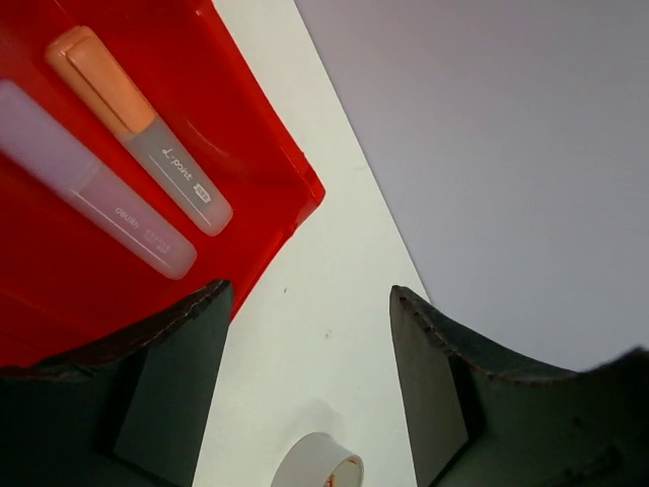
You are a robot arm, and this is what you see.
Are my finger tips less than 0.3 metres off from the red tray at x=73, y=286? Write 1 for yes and 0 for no. 1
How much approach distance remains between the fingertips and the orange cap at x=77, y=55? 0.078 metres
Left or right of the claw is the orange cap? Left
